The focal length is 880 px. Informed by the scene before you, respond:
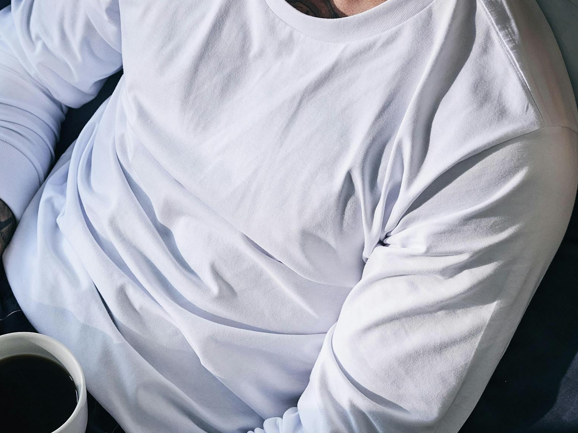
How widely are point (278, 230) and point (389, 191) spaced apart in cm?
12

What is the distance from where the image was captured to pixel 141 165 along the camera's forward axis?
3.46 ft

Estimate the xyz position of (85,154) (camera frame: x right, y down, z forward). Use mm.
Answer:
(-279, -86, 1182)

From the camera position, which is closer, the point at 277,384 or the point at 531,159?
the point at 531,159

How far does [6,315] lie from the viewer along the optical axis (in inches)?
42.8

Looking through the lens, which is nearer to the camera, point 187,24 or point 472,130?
point 472,130

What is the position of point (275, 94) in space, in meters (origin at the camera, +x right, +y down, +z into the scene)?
(-0.02, -0.13, 0.95)

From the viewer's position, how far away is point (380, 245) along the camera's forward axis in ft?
3.07

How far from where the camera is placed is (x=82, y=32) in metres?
1.16

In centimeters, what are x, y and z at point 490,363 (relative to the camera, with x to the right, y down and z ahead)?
(19, 14, 88)

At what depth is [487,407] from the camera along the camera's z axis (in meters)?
0.97

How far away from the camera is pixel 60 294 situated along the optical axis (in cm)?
105

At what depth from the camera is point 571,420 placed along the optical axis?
3.09 feet

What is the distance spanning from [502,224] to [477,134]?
0.09 m

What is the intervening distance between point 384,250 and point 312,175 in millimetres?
107

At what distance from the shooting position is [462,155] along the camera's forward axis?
85 cm

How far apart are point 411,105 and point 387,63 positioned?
0.05 m

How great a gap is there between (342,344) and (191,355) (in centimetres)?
20

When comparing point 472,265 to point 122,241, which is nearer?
point 472,265

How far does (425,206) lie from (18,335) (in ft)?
1.39

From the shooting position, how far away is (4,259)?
1.13 meters
